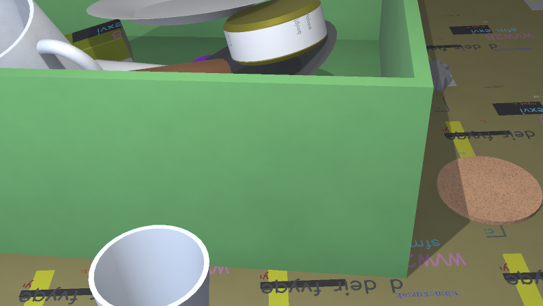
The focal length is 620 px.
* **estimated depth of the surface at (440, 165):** 58.5 cm.
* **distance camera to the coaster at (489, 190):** 54.9 cm.
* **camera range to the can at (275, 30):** 48.7 cm.
